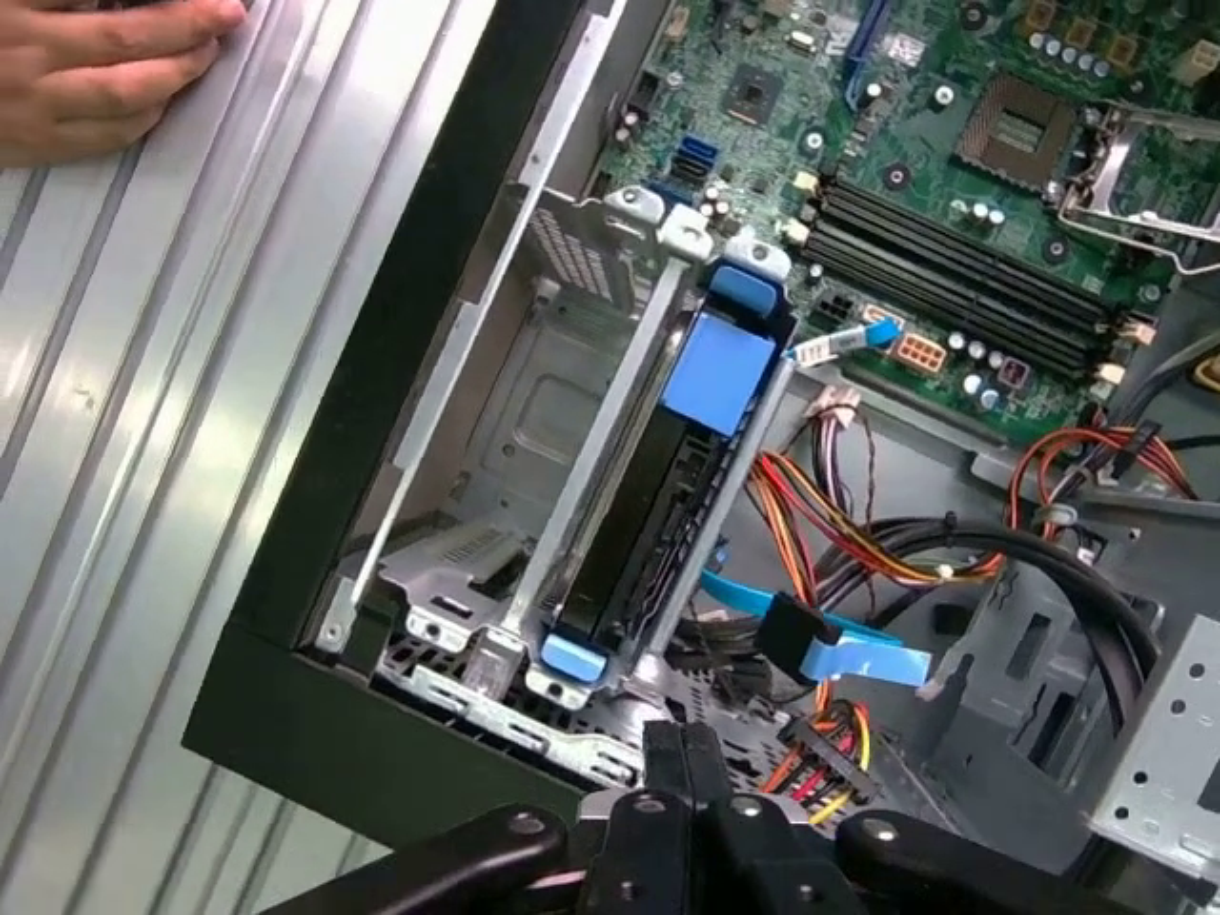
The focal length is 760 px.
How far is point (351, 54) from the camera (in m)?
0.354
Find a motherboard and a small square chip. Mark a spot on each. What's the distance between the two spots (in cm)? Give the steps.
Motherboard: pixel (904, 142), depth ≈ 32.1 cm
Small square chip: pixel (752, 96), depth ≈ 32.2 cm
Difference across the image ≈ 6.8 cm
Depth difference = 32.2 - 32.1 = 0.1 cm
Distance = sqrt(difference across the image^2 + depth difference^2) = sqrt(6.8^2 + 0.1^2) = 6.8 cm
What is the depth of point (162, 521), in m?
0.369
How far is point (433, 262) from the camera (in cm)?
17.8
